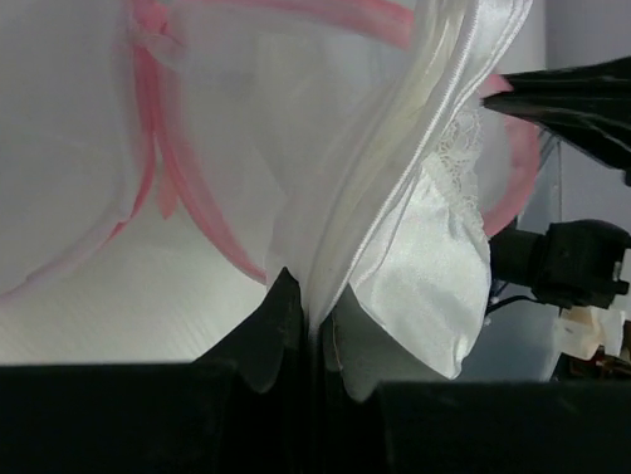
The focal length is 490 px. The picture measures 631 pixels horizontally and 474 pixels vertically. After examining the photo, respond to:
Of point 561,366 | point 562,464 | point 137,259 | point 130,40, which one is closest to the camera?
point 562,464

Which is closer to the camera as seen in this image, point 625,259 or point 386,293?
point 386,293

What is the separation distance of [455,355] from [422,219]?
5.4cm

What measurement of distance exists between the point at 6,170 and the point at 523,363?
0.86m

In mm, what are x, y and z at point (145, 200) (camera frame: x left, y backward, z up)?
(82, -233, 18)

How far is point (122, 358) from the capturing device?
0.24 m

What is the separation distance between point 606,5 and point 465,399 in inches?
30.23

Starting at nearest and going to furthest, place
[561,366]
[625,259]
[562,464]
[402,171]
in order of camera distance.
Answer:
[562,464], [402,171], [625,259], [561,366]

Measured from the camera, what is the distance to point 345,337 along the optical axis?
92 millimetres

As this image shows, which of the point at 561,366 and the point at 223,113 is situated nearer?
the point at 223,113

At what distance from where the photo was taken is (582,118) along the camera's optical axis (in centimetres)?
20.5

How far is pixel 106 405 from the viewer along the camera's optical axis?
0.03 m

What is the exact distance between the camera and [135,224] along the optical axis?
0.763ft

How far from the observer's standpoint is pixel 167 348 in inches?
10.41

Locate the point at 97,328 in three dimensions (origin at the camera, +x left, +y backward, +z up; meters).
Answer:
(0.102, -0.229, -0.043)

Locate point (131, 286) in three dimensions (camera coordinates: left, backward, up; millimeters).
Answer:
(89, -236, -24)

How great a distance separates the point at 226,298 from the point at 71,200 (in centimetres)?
10.9

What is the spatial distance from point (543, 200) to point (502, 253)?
0.27m

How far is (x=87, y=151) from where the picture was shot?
0.684 feet

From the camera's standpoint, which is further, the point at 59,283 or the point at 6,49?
the point at 59,283

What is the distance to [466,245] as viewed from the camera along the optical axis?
0.19 metres

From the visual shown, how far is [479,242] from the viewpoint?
19.6cm

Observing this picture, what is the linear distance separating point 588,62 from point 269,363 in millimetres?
772
